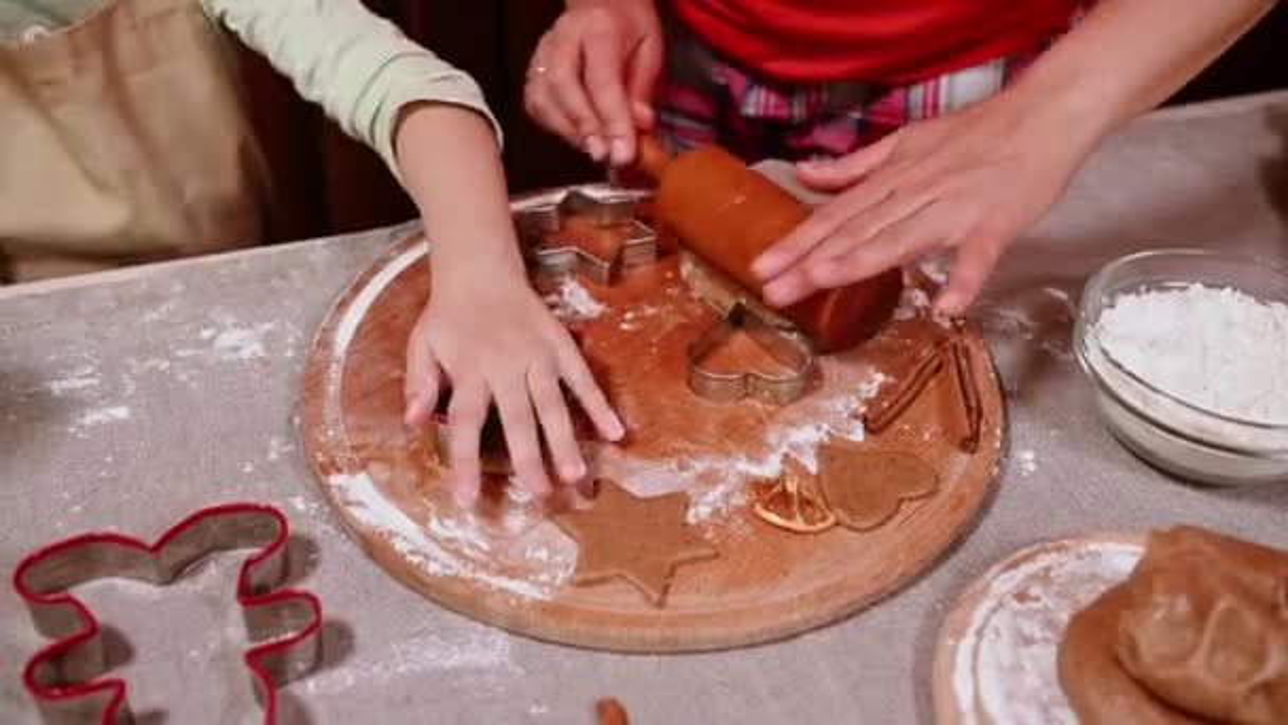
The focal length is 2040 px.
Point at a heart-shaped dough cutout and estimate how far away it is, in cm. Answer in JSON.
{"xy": [871, 484], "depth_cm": 98.8}
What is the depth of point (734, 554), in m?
0.956
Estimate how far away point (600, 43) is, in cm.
117.9
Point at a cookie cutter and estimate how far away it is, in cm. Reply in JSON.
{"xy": [573, 249], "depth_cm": 112.5}
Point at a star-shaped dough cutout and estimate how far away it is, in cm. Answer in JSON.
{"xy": [634, 539], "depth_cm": 95.2}
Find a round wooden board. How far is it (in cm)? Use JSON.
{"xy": [651, 463], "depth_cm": 100.2}
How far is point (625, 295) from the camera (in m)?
1.113
